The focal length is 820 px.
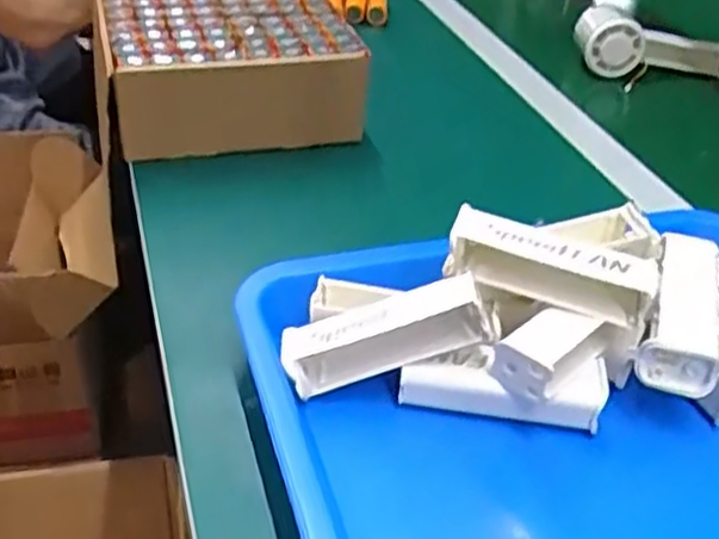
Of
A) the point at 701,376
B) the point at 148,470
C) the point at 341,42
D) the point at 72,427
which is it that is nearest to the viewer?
the point at 701,376

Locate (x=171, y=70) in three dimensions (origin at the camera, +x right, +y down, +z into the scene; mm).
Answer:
(-134, -141, 588)

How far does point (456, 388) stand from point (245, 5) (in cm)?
44.7

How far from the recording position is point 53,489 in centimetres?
78.8

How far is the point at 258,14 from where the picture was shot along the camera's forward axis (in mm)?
701

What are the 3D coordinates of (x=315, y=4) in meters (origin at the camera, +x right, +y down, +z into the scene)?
(-0.038, -0.231, 0.717)

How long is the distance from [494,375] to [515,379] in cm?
1.5

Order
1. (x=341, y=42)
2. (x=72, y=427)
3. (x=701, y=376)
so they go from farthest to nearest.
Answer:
1. (x=72, y=427)
2. (x=341, y=42)
3. (x=701, y=376)

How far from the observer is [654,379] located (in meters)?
0.404

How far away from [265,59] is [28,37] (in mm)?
398

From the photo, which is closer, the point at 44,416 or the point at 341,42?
the point at 341,42

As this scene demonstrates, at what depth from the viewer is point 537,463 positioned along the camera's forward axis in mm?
413

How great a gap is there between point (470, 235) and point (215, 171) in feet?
0.975

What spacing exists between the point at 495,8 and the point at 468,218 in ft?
3.326

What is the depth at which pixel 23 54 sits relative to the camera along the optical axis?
1.255 m

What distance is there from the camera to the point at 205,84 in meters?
0.610

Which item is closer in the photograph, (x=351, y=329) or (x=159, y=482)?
(x=351, y=329)

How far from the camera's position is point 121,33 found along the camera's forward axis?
637 mm

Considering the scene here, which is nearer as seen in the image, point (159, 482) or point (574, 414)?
point (574, 414)

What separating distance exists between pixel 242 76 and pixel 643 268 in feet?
1.116

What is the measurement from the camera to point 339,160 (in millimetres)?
668

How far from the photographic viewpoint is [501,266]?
1.359ft

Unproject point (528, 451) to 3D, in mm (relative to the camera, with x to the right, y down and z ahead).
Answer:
(85, 91, 413)
